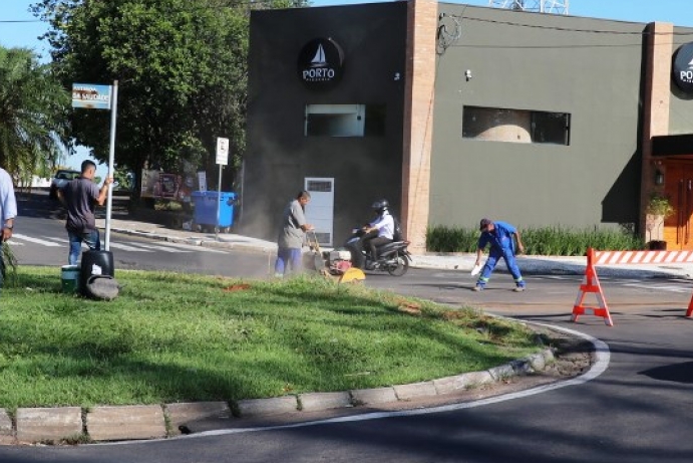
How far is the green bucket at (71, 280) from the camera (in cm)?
1307.0
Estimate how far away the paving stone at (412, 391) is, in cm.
949.2
